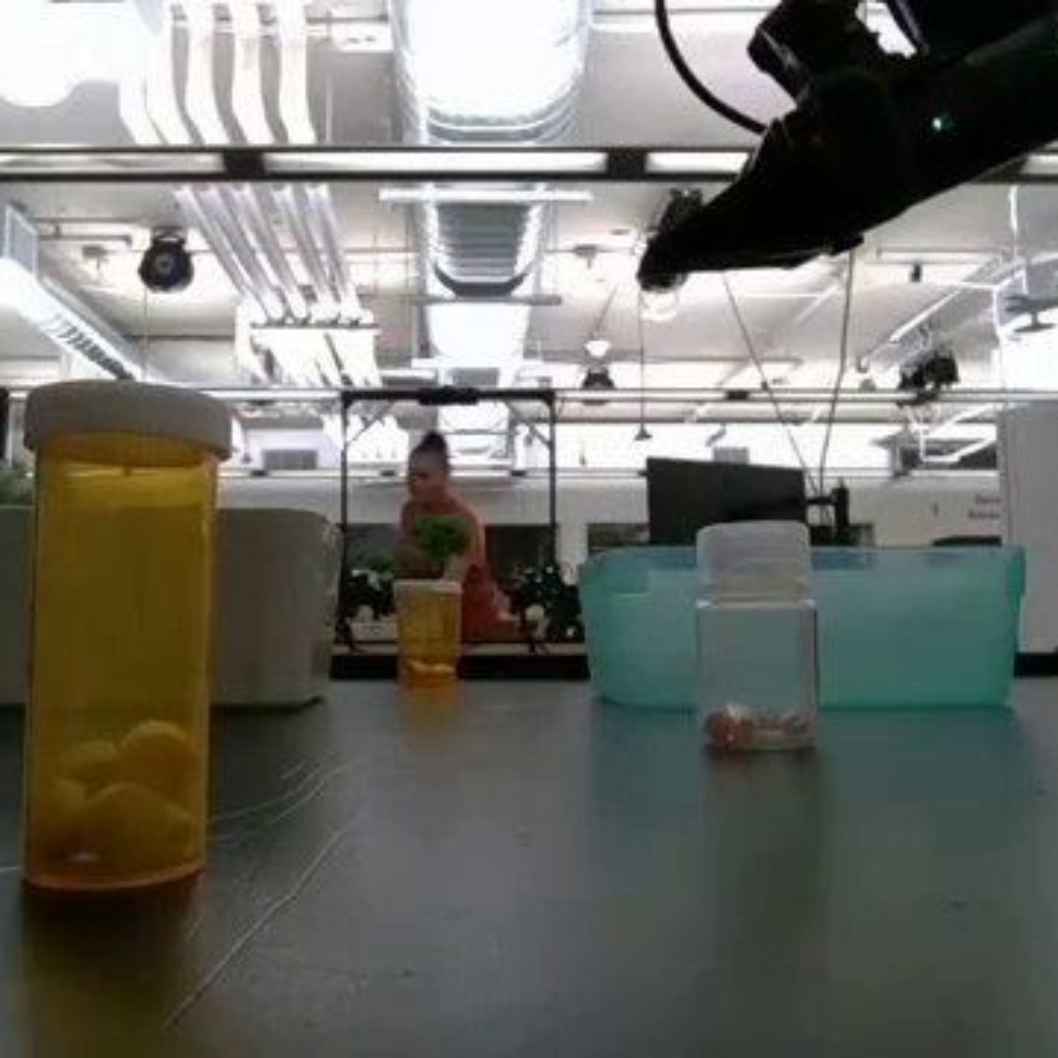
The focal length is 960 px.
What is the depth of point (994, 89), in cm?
41.9
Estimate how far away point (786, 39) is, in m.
0.431
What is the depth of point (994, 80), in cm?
41.9
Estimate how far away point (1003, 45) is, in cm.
42.1
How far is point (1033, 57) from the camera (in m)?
0.416
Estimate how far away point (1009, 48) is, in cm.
42.0
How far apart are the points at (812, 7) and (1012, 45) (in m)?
0.092
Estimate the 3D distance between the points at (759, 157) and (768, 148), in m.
0.005
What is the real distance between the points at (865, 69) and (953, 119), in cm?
8.5
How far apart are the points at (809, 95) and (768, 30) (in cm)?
7.3
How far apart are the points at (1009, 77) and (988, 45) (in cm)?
2.0
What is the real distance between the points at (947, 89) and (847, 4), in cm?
6.0
